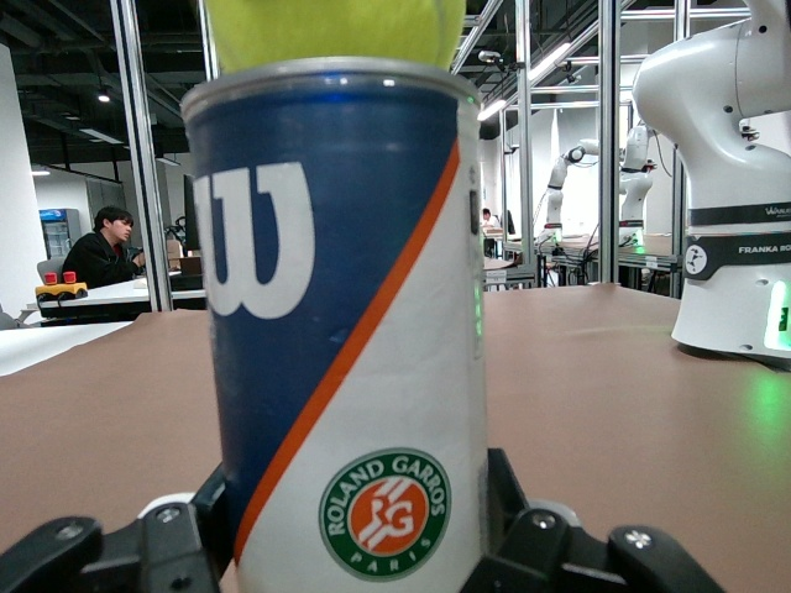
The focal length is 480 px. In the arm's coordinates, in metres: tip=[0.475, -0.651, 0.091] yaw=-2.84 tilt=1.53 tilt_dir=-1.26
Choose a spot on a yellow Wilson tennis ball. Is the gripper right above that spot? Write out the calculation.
Yellow Wilson tennis ball: pixel (256, 31)
Spot straight below the gripper: below the image
Error right in the image ≈ -0.011 m
Error up in the image ≈ -0.045 m (measured parallel to the ground, though from here the point appears above the landing spot)
Image right, in the arm's axes = (cos(yaw), sin(yaw)) = (cos(-2.84), sin(-2.84)) = (-0.955, -0.297)
Image up, in the arm's axes = (-sin(yaw), cos(yaw)) = (0.297, -0.955)
Move = error right × image right + error up × image up = -0.011 × (-0.955, -0.297) + (-0.045) × (0.297, -0.955) = (-0.003, 0.046) m
Goal = tip + move = (0.475, -0.651) + (-0.003, 0.046) = (0.472, -0.605) m
Length of the move = √((-0.003)² + 0.046²) = 0.046 m
Lined up (within 0.02 m)? 0.046 ≥ 0.02, so no
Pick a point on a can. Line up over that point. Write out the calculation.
Can: pixel (336, 163)
Spot straight below the gripper: below the image
Error right in the image ≈ 0.006 m
Error up in the image ≈ -0.063 m (measured parallel to the ground, though from here the point appears above the landing spot)
Image right, in the arm's axes = (cos(yaw), sin(yaw)) = (cos(-2.84), sin(-2.84)) = (-0.955, -0.297)
Image up, in the arm's axes = (-sin(yaw), cos(yaw)) = (0.297, -0.955)
Move = error right × image right + error up × image up = 0.006 × (-0.955, -0.297) + (-0.063) × (0.297, -0.955) = (-0.024, 0.058) m
Goal = tip + move = (0.475, -0.651) + (-0.024, 0.058) = (0.451, -0.593) m
Length of the move = √((-0.024)² + 0.058²) = 0.063 m
Lined up before the move (within 0.02 m)? 0.063 ≥ 0.02, so no
